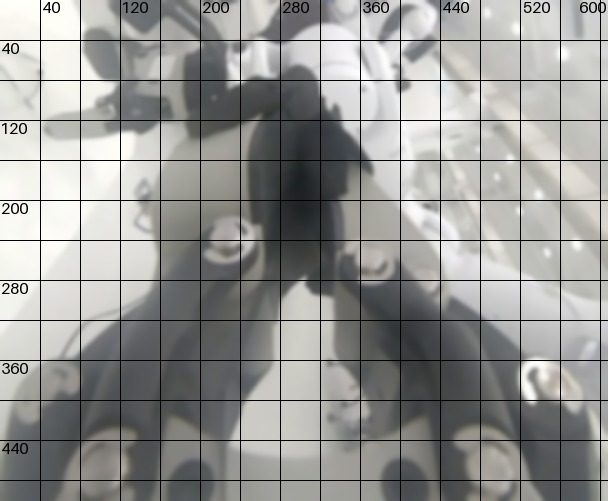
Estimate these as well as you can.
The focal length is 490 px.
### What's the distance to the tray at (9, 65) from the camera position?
In this image, the depth of the tray at (9, 65) is roughly 45.5 cm.

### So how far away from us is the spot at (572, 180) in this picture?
The range from the camera to the spot at (572, 180) is 642.5 cm.

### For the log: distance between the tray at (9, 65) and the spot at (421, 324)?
Between the tray at (9, 65) and the spot at (421, 324), the distance is 51.5 cm.

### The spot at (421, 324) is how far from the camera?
The spot at (421, 324) appears at a camera distance of 8.5 cm.

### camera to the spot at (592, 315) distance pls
The picture puts the spot at (592, 315) at a depth of 54.7 cm.

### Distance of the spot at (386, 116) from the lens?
The spot at (386, 116) appears at a camera distance of 45.0 cm.

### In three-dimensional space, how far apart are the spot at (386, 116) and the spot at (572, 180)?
The distance from the spot at (386, 116) to the spot at (572, 180) is 695.4 cm.

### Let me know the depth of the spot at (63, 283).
The z-distance from the camera to the spot at (63, 283) is 154.2 cm.

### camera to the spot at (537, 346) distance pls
The z-distance from the camera to the spot at (537, 346) is 54.5 cm.

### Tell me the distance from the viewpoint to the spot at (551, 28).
The distance between the lens and the spot at (551, 28) is 623.9 cm.

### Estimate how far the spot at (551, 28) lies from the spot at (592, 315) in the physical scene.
distance from the spot at (592, 315) to the spot at (551, 28) is roughly 720.0 cm

